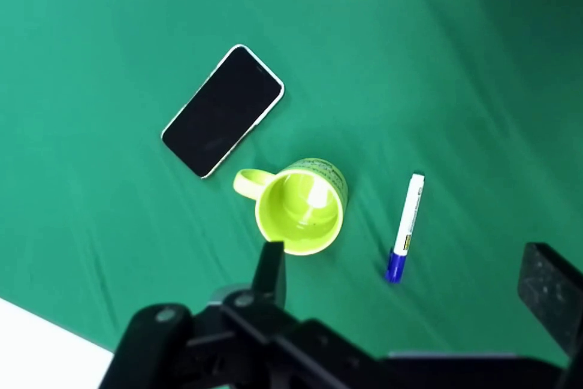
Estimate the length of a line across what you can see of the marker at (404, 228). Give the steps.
Physical size ≈ 13.3 cm
Edges: (391, 282), (419, 174)
Apparent size = √((419 − 391)² + (282 − 174)²) = 112 px
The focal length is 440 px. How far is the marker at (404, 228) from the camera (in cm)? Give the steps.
Distance = focal length × physical size ÷ apparent size = 440 × 13.3 ÷ 112 = 52.2 cm
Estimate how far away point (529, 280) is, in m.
0.15
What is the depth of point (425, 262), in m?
0.52
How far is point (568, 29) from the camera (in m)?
0.45
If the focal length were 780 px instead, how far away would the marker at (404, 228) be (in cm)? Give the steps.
Distance = focal length × physical size ÷ apparent size = 780 × 13.3 ÷ 112 = 92.6 cm
